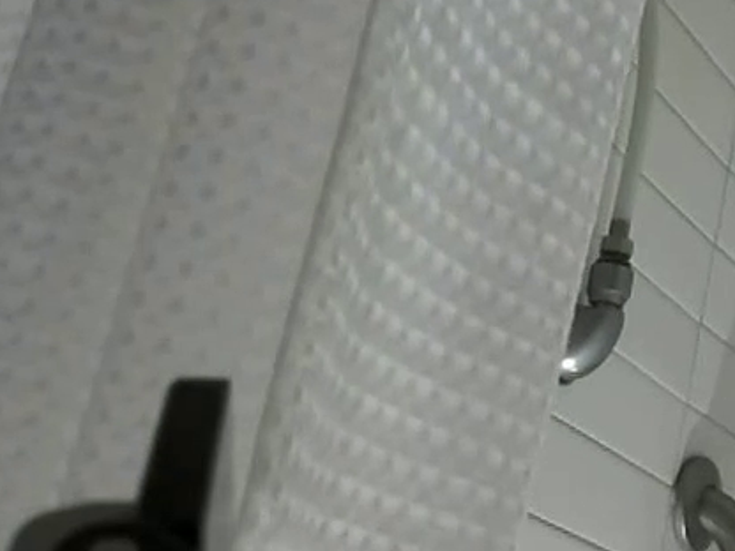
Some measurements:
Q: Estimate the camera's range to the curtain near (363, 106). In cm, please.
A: 27.2 cm
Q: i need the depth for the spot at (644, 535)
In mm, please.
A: 1090 mm
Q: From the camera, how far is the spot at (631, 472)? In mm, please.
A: 1067 mm
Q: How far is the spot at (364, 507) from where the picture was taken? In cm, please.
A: 28.9 cm
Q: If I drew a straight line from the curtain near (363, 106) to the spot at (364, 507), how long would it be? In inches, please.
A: 3.5 in
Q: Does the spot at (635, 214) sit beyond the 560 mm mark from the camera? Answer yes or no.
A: Yes
